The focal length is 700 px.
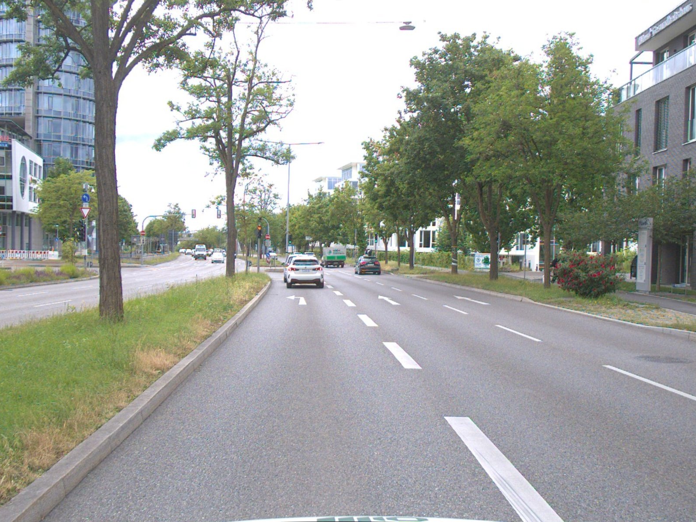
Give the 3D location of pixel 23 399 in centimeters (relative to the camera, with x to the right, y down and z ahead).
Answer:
(-288, 118, 619)

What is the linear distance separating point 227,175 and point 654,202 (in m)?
18.9

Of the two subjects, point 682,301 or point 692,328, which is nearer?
point 692,328

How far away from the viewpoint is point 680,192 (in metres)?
30.6

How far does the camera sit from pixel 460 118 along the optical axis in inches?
1384

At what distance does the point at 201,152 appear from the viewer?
121 ft

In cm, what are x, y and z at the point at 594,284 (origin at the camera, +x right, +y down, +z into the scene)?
(822, 74, 2354)

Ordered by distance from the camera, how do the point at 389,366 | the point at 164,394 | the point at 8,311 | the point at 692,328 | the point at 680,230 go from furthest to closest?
1. the point at 680,230
2. the point at 8,311
3. the point at 692,328
4. the point at 389,366
5. the point at 164,394

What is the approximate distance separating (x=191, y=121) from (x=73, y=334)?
25.2 m

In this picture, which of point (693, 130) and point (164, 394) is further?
point (693, 130)

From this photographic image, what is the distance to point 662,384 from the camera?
8903 millimetres

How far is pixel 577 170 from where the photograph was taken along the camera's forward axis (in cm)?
2550

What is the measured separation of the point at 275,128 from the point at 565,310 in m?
17.5

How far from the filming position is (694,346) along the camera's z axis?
12738 millimetres

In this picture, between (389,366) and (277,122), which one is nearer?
(389,366)

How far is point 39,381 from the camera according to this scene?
7.22m

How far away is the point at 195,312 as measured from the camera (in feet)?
47.8

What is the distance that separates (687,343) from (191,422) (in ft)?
33.5

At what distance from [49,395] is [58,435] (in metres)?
1.28

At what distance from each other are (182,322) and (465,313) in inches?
357

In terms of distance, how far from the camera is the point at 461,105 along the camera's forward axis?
106 ft

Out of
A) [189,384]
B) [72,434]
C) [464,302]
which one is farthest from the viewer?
[464,302]

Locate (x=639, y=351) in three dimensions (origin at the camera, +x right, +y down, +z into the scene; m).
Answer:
(4.90, 1.45, 11.90)
